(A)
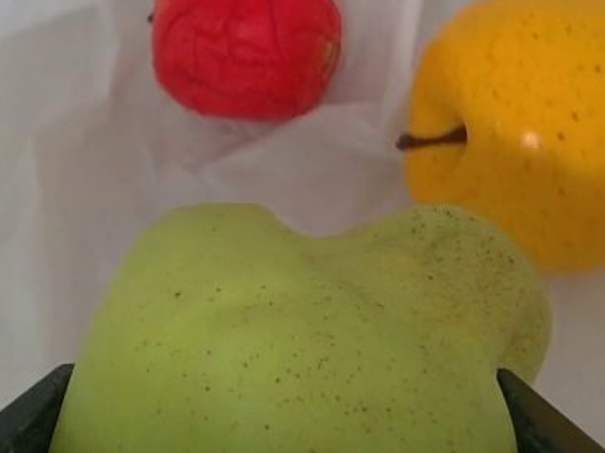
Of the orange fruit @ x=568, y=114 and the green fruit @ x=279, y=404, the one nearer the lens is the green fruit.
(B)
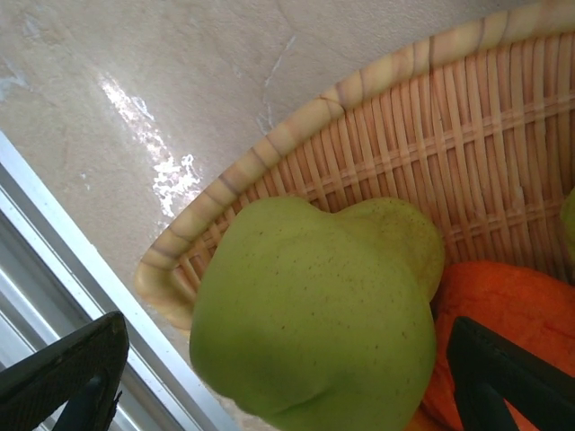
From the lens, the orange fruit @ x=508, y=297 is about 0.102 m away.
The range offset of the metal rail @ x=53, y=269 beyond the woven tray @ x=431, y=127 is 0.053 m.
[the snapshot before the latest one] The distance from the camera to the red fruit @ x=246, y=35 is 0.200 m.
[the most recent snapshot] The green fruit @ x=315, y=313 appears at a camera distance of 0.072 m.
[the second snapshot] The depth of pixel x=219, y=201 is 0.116 m.
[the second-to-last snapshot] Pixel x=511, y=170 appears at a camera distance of 0.165 m.
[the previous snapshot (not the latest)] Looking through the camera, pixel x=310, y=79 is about 0.213 m away.
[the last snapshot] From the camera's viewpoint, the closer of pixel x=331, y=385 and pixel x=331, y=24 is pixel x=331, y=385.
